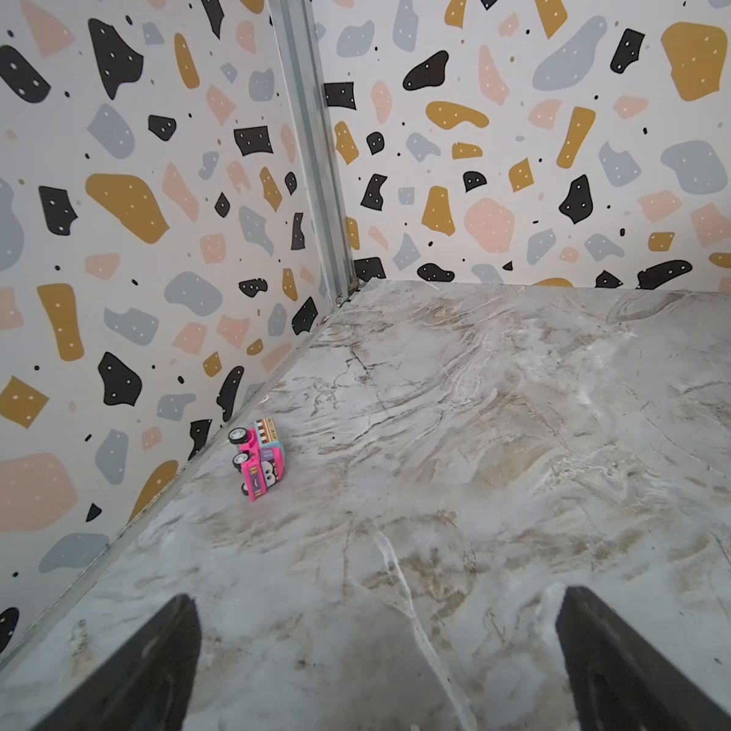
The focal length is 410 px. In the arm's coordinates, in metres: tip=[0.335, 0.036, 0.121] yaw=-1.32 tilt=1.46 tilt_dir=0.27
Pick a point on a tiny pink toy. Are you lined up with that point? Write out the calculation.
Tiny pink toy: at (261, 458)
Going straight down, the gripper lands: below the image
Gap right in the image ≈ -0.085 m
Gap up in the image ≈ 0.153 m
Image right, in the arm's axes = (cos(yaw), sin(yaw)) = (cos(-1.32), sin(-1.32)) = (0.248, -0.969)
Image up, in the arm's axes = (-sin(yaw), cos(yaw)) = (0.969, 0.248)
Move = gap right × image right + gap up × image up = -0.085 × (0.248, -0.969) + 0.153 × (0.969, 0.248) = (0.127, 0.120) m
Goal = tip + move = (0.335, 0.036) + (0.127, 0.120) = (0.462, 0.156) m
Distance to move = √(0.127² + 0.120²) = 0.175 m
Lined up (within 0.02 m)? 0.175 ≥ 0.02, so no
